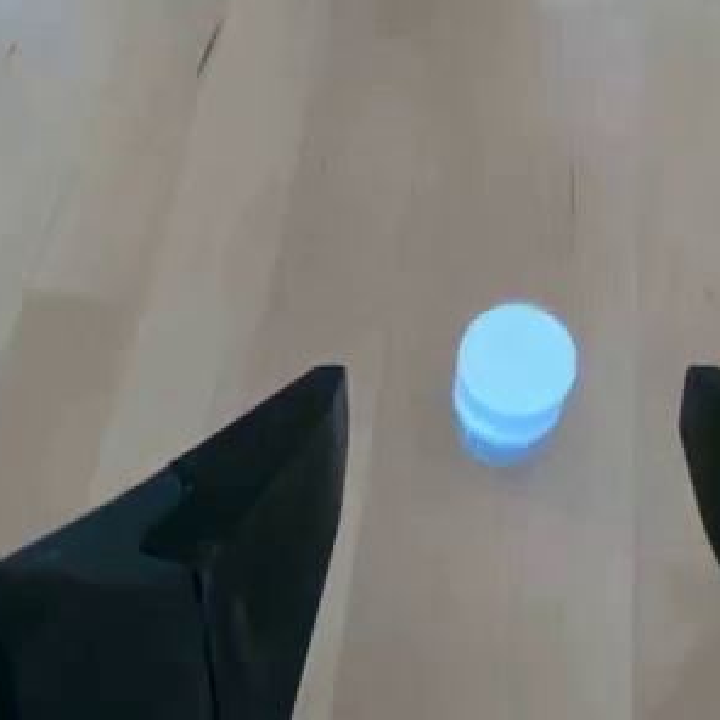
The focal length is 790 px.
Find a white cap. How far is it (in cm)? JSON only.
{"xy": [516, 358], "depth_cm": 22.5}
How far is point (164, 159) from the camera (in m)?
0.329
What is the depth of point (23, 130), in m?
0.335
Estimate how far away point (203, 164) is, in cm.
32.8
